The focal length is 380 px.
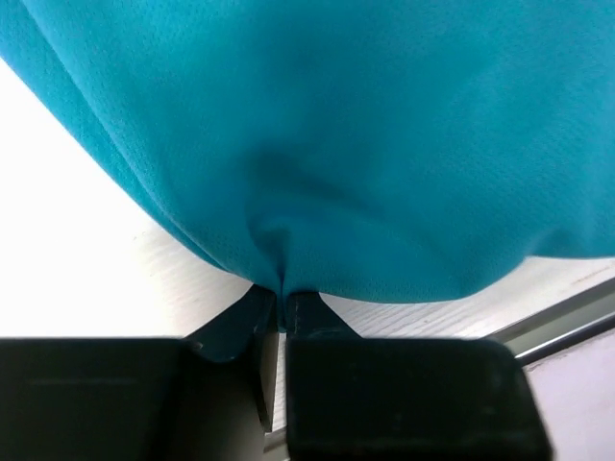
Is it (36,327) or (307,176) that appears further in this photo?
(36,327)

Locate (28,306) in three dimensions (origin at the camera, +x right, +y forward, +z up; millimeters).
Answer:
(-104, 142, -28)

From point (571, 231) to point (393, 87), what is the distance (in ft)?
0.288

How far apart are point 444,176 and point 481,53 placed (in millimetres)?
38

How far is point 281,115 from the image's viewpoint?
109 mm

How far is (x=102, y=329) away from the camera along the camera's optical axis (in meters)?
0.154

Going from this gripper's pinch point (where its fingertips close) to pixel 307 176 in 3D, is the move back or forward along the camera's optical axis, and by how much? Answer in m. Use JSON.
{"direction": "back", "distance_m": 0.030}

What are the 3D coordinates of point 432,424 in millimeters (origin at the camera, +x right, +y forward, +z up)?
(11, 30, -15)

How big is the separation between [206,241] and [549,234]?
0.400 ft

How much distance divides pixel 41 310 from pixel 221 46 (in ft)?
0.398

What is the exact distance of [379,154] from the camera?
4.70 inches

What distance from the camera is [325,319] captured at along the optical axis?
0.092 metres

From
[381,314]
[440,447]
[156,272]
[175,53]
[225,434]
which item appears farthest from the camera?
[381,314]

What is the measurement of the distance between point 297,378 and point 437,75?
105mm

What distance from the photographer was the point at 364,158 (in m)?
0.119

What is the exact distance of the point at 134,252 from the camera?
136mm

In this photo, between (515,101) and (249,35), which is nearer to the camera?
(249,35)

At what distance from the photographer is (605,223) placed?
0.456 ft

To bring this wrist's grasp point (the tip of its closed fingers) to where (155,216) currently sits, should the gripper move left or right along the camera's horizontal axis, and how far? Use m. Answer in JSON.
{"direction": "left", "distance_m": 0.040}

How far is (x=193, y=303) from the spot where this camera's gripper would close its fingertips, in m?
0.039

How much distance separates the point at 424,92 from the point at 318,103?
0.032 metres

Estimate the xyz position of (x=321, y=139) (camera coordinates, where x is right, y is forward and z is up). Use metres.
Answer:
(0.006, 0.115, 0.029)

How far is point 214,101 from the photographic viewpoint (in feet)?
0.343

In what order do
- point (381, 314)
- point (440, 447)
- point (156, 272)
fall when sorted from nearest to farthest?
point (440, 447), point (156, 272), point (381, 314)

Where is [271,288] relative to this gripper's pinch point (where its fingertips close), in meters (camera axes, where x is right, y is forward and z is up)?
(-0.004, -0.030, 0.000)

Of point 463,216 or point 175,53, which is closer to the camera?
point 175,53

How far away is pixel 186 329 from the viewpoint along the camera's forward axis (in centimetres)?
15.9
